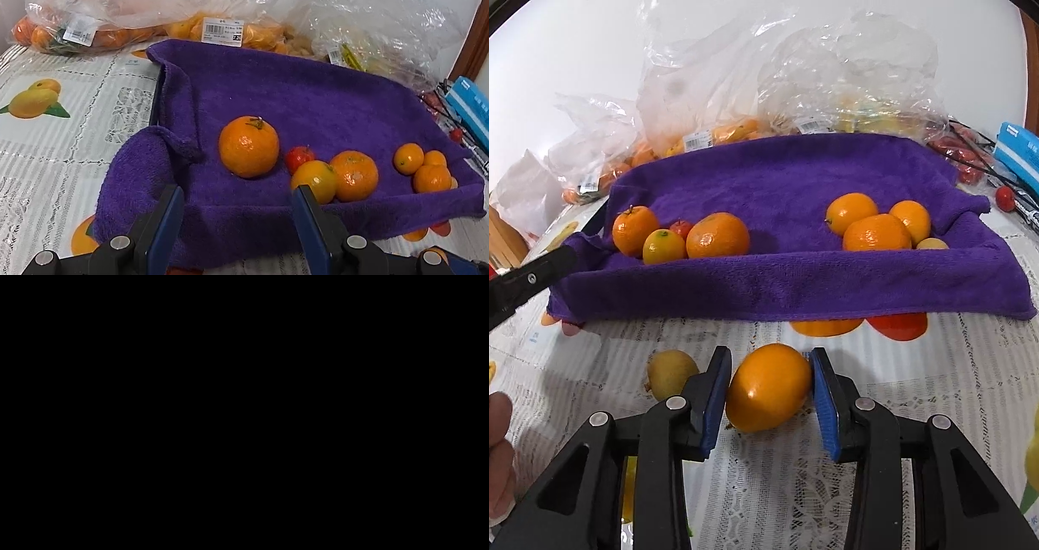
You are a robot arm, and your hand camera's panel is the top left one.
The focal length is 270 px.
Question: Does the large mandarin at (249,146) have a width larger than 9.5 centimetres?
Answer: no

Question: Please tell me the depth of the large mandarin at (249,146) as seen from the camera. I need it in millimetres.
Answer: 175 millimetres

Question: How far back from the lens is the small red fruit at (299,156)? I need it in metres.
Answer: 0.198 metres

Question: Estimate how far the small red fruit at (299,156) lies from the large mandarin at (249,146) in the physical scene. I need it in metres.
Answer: 0.046 metres

